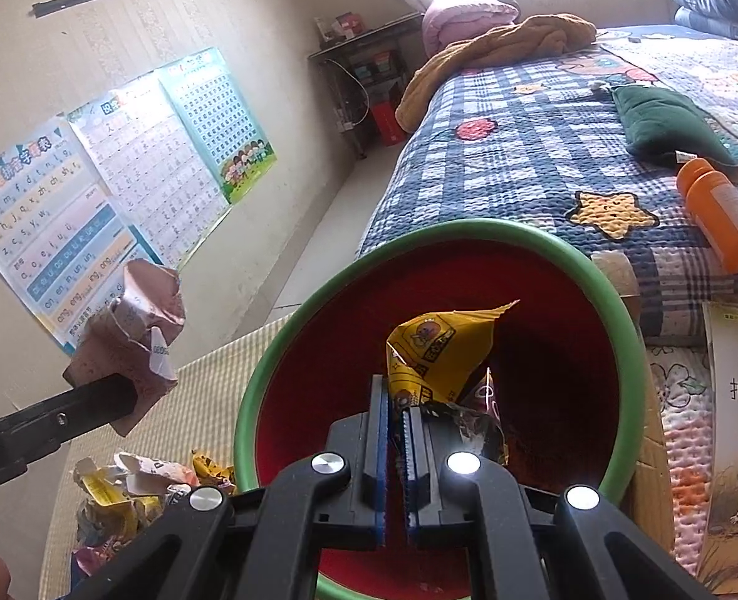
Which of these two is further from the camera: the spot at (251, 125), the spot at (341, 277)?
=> spot at (251, 125)
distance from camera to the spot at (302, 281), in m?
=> 1.47
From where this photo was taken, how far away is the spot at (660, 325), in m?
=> 0.27
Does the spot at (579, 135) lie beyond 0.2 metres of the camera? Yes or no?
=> Yes
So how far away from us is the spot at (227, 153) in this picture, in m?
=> 1.30
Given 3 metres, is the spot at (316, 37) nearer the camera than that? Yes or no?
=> Yes
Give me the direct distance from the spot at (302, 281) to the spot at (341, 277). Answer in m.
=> 1.21
